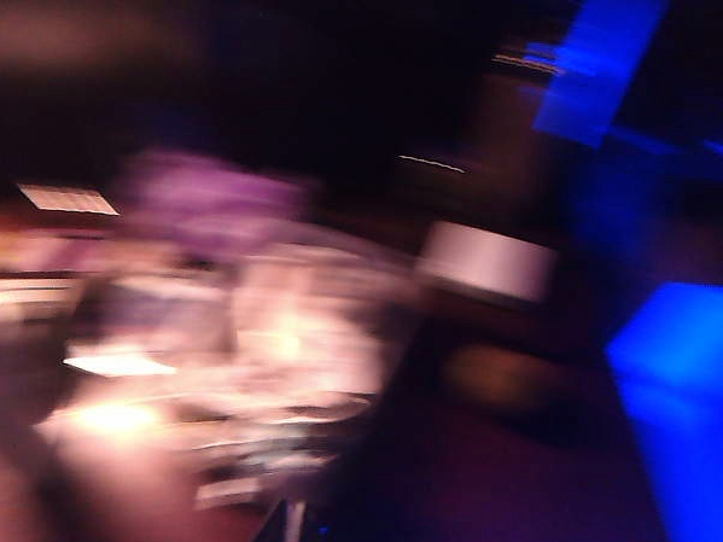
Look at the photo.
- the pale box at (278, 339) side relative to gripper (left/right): Left.
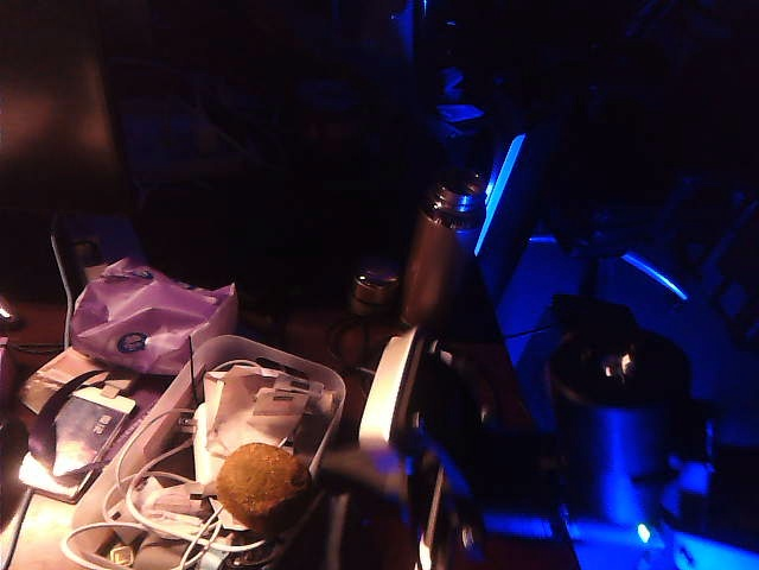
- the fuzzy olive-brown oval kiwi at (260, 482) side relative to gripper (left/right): Left.
